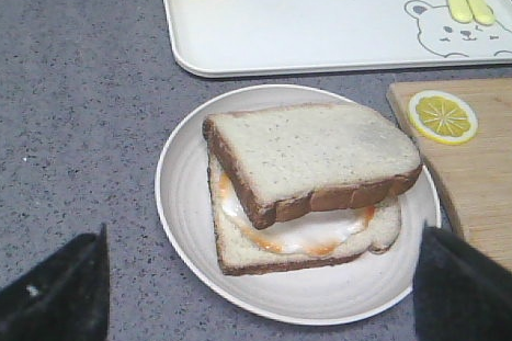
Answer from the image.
### Pushing the plate at (350, 292) from its right side in the image, would it travel toward the middle or the edge of the photo?
the middle

### Which border of the image, left or right, is nearer to the plate at (350, 292)?
right

